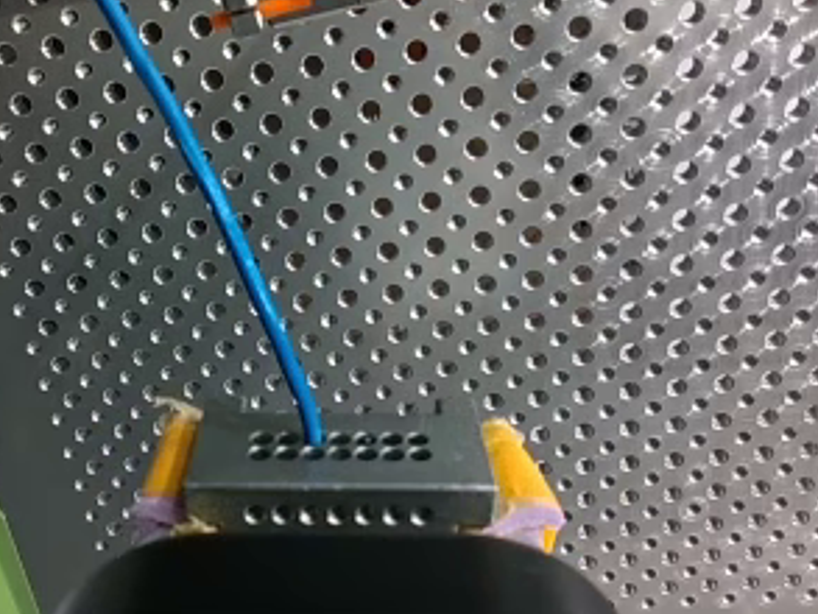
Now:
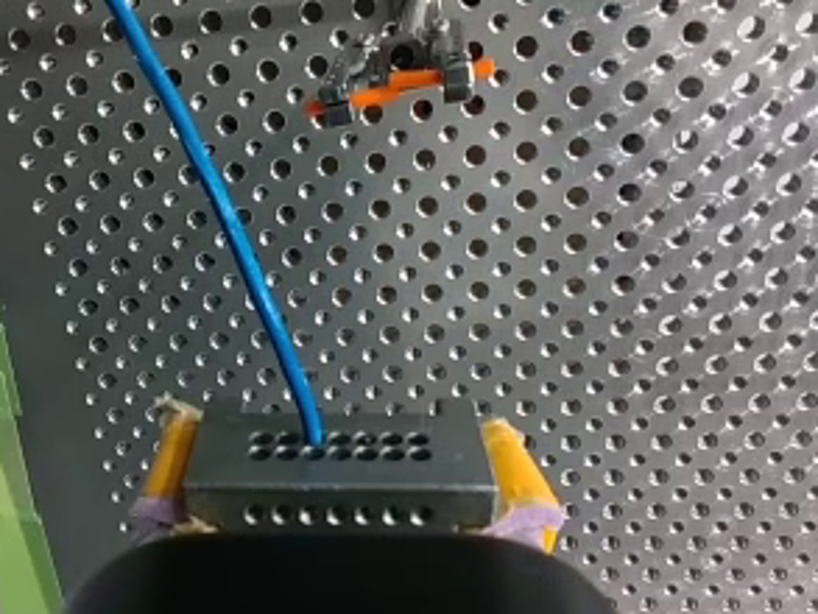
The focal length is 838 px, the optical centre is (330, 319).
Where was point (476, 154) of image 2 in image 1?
[424, 103]
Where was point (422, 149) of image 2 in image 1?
[367, 101]
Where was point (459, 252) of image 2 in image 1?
[412, 207]
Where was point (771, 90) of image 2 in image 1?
[719, 18]
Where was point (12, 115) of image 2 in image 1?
out of view
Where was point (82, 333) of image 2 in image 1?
[30, 316]
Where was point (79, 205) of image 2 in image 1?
[17, 180]
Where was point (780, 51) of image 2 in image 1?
out of view
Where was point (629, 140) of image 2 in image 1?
[577, 80]
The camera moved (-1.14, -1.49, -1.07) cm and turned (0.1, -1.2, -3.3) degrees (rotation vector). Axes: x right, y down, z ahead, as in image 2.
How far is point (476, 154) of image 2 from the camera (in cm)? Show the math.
In image 1: (424, 103)
Lens distortion: small
Corrected for the turn = (424, 103) rotated by (-0.1, 1.2, 3.3) degrees = (454, 110)
Disparity in y = 110 − 154 = -44 px
Pixels from centre = 110 − 319 = -209 px
Depth = (focal length × move down − pixels from centre × move ahead) ÷ disparity = (838 × (-1.49) − (-209) × (-1.07)) ÷ (-44) = (-1248.62 − 223.63) ÷ (-44) = -1472.25 ÷ (-44) = 33.5 cm
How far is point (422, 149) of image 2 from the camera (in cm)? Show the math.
In image 1: (367, 101)
Lens distortion: small
Corrected for the turn = (367, 101) rotated by (-0.1, 1.2, 3.3) degrees = (397, 105)
Disparity in y = 105 − 149 = -44 px
Pixels from centre = 105 − 319 = -214 px
Depth = (focal length × move down − pixels from centre × move ahead) ÷ disparity = (838 × (-1.49) − (-214) × (-1.07)) ÷ (-44) = (-1248.62 − 228.98) ÷ (-44) = -1477.6 ÷ (-44) = 33.6 cm
